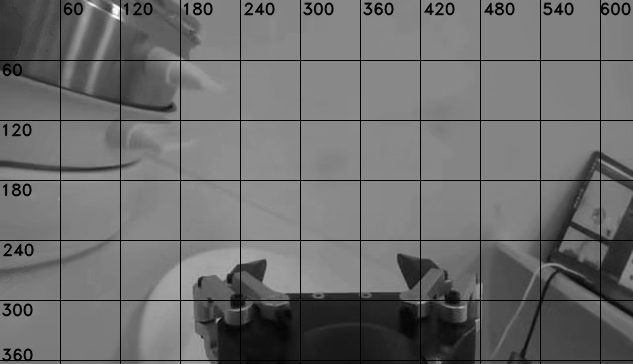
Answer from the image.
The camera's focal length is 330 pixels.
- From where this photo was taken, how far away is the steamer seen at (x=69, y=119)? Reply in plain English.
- In camera coordinates, the steamer seen at (x=69, y=119) has a depth of 8.6 inches.
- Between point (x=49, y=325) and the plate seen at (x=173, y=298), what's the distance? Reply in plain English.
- Straight-line distance, point (x=49, y=325) to the plate seen at (x=173, y=298): 3.1 inches.
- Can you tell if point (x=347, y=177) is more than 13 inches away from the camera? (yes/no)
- Yes
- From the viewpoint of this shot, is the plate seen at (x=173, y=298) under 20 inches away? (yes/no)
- Yes
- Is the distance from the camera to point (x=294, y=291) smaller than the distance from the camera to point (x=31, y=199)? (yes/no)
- No
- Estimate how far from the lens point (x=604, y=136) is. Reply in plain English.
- The range from the camera to point (x=604, y=136) is 25.8 inches.
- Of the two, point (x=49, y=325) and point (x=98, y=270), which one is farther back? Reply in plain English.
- When point (x=49, y=325) and point (x=98, y=270) are compared by camera distance, the farther is point (x=98, y=270).
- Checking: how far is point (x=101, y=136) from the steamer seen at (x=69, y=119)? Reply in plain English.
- In the real scene, point (x=101, y=136) and the steamer seen at (x=69, y=119) are separated by 1.0 inches, point to point.
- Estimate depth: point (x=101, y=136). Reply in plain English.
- Point (x=101, y=136) appears at a camera distance of 9.6 inches.
